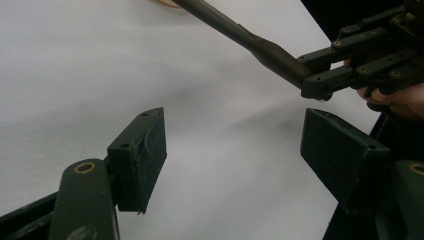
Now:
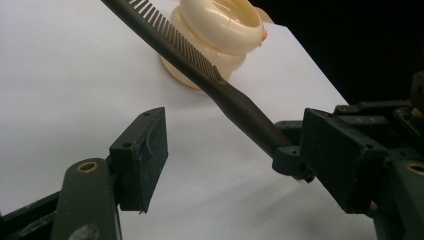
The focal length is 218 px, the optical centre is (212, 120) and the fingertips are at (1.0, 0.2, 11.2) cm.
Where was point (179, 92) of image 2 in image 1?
[157, 12]
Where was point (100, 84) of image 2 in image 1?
out of view
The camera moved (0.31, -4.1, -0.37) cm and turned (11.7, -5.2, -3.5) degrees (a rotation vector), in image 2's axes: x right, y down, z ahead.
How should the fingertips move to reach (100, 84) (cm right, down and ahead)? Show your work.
Match in image 1: out of view, so can't triangulate
Depth ≈ 21.5 cm
Right of the camera = (x - centre x) * depth / focal length = (100 - 212) * 21.5 / 218 = -11.0 cm
Down from the camera = (y - centre y) * depth / focal length = (84 - 120) * 21.5 / 218 = -3.6 cm
From the fingertips = (right, down, depth) - fingertips = (-11.0, -3.6, 21.5) - (1.0, 0.2, 11.2) = (-12.0, -3.8, 10.3) cm
Is that point where the fingertips would close? no
